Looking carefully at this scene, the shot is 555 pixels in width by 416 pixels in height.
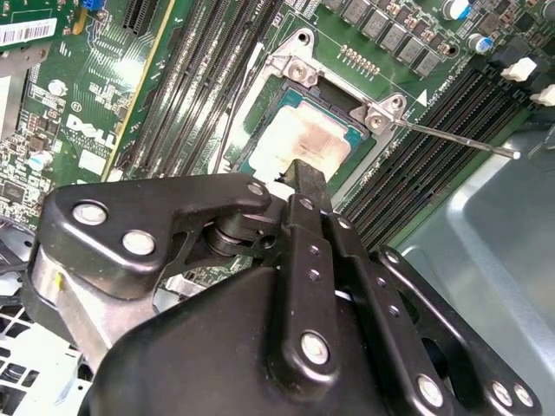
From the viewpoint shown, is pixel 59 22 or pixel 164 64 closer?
pixel 59 22

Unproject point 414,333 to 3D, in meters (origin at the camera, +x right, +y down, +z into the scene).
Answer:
(0.033, 0.030, 0.081)

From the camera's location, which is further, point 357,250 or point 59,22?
point 59,22

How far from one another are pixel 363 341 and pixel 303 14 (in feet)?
0.447

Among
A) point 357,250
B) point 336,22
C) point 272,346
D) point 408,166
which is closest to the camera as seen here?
point 272,346

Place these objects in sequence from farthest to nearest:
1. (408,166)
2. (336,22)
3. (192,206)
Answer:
1. (408,166)
2. (336,22)
3. (192,206)

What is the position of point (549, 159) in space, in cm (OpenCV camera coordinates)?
(12.9, -2.2, 16.1)

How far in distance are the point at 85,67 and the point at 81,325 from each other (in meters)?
0.145

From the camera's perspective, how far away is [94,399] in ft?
0.155

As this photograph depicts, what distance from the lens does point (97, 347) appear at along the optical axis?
0.063 meters

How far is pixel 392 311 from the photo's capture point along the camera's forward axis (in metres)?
0.086

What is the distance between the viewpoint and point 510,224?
16.3cm

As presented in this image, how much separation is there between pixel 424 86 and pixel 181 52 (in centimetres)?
11.7

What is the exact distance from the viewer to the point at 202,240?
10.9cm

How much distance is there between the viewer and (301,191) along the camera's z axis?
0.140m

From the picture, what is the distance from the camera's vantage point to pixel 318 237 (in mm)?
102

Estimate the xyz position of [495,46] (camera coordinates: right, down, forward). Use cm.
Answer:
(10.1, -7.3, 15.6)

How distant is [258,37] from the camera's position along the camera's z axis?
0.510 ft

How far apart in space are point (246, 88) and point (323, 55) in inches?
1.56

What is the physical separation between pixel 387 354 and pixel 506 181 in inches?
5.87

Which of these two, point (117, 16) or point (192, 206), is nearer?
point (192, 206)

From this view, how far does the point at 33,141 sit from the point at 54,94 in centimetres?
3.1

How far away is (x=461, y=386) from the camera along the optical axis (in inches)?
3.44
